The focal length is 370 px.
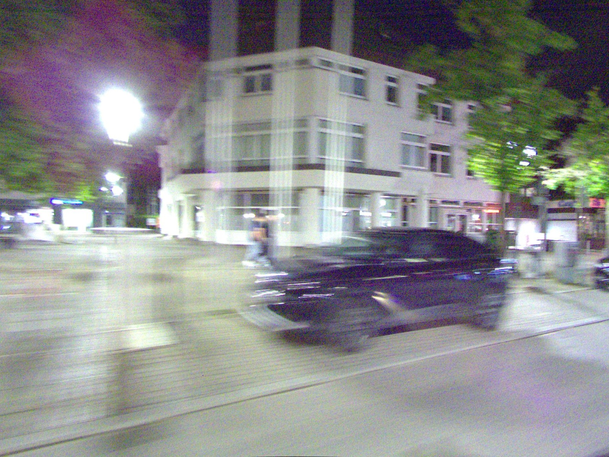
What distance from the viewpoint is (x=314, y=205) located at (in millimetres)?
21692

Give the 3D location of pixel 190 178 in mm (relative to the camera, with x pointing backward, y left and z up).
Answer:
(-22440, 6832, 2891)

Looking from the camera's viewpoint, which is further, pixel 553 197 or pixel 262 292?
pixel 553 197

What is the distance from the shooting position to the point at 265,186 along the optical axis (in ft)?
71.9

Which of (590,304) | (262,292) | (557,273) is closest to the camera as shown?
(262,292)

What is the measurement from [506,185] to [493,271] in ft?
17.0

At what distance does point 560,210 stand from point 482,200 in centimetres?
859

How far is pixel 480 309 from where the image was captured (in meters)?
5.78

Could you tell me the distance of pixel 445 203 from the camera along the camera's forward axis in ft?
94.5

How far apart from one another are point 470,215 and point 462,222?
161 cm

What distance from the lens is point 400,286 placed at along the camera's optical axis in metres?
4.96

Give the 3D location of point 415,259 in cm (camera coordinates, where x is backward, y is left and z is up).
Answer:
(-578, -170, -46)

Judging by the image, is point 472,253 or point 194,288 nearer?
point 472,253

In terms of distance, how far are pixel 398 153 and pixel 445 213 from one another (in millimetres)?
6912

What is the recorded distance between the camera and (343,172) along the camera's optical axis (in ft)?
68.6

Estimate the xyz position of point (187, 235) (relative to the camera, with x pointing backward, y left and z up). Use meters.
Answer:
(-29.86, 9.37, -0.56)

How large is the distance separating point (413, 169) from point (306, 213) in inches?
330

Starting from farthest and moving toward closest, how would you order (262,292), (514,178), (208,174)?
(208,174) → (514,178) → (262,292)

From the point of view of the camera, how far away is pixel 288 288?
4.63 meters

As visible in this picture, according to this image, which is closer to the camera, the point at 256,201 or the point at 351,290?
the point at 351,290

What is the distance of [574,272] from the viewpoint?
44.9ft

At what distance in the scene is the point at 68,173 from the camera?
17.3 meters

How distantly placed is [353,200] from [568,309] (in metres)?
18.2
